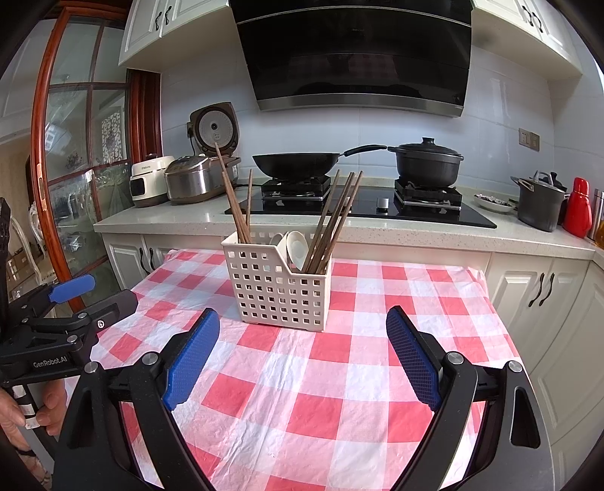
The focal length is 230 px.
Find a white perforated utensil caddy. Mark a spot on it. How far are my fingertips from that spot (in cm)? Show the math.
Where the fingertips would meet: pixel (305, 314), depth ≈ 12.9 cm
White perforated utensil caddy: pixel (273, 295), depth ≈ 32.9 cm
Forward = object depth − fingertip depth = 32.9 − 12.9 = 20.0 cm
Right of the fingertips ≈ -4.3 cm
Down from the fingertips ≈ 2.9 cm
Distance = √(forward² + right² + down²) = √(20.0² + (-4.3)² + 2.9²) = 20.7 cm
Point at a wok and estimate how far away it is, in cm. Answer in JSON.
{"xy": [294, 167], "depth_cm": 69.5}
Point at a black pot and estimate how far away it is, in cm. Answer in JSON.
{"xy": [426, 164], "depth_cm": 59.6}
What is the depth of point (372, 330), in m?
0.342
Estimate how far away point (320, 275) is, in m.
0.297
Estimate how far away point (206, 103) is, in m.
1.003
